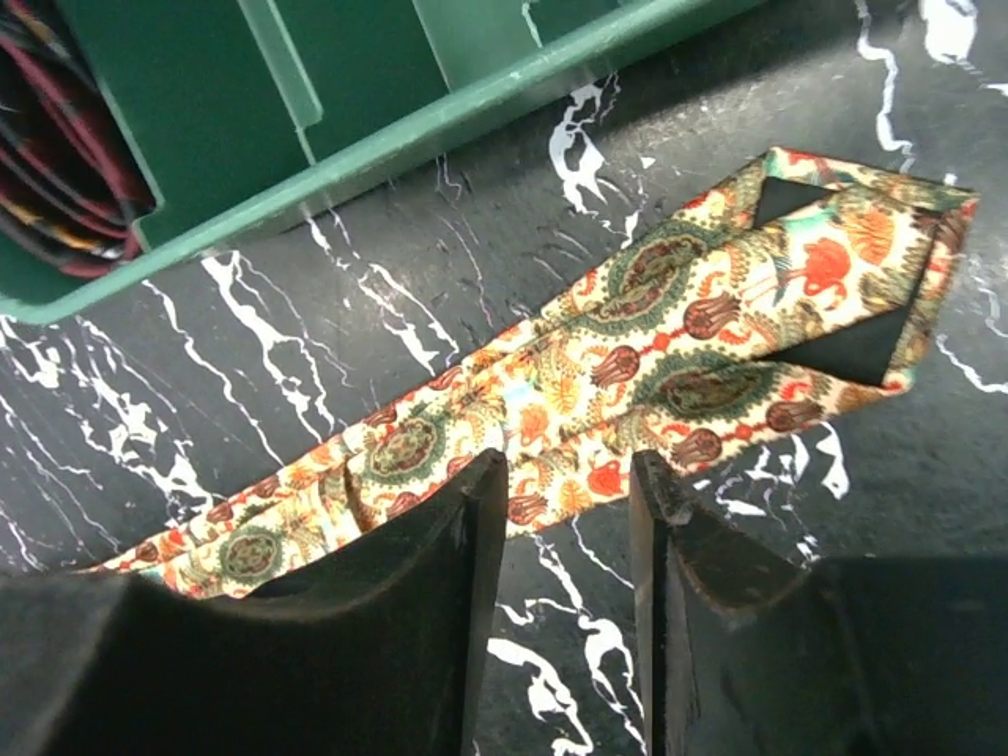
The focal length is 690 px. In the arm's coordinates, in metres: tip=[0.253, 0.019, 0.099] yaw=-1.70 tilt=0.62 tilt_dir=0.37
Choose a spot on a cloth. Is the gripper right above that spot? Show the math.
Cloth: at (665, 358)
Spot straight below the gripper: (645, 369)
Gap right in the picture ≈ 0.006 m
Gap up in the picture ≈ 0.005 m
Picture right, in the arm's axes = (cos(yaw), sin(yaw)) = (cos(-1.70), sin(-1.70)) = (-0.129, -0.992)
Picture up, in the arm's axes = (-sin(yaw), cos(yaw)) = (0.992, -0.129)
Move = gap right × picture right + gap up × picture up = 0.006 × (-0.129, -0.992) + 0.005 × (0.992, -0.129) = (0.004, -0.007) m
New position = tip + move = (0.253, 0.019) + (0.004, -0.007) = (0.257, 0.012) m
Length of the move = √(0.004² + (-0.007)²) = 0.008 m
Lined up (within 0.02 m)? 0.008 < 0.02, so yes
